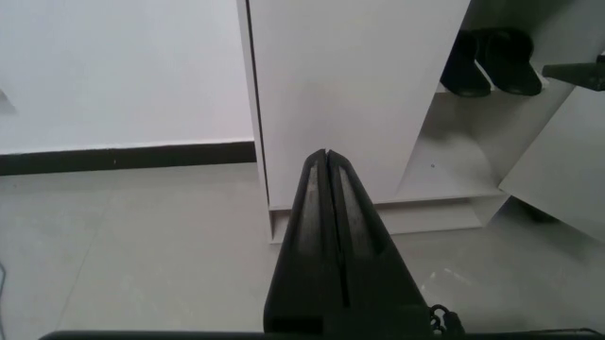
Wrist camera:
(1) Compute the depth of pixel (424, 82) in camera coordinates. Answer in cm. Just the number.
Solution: 44.8
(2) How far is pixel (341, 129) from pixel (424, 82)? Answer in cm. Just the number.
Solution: 14.1
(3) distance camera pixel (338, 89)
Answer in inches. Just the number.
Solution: 17.4
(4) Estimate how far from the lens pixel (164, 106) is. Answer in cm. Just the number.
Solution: 74.7
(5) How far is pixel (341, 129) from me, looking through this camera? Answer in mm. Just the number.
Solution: 497
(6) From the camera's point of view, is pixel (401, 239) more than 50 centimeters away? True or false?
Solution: true
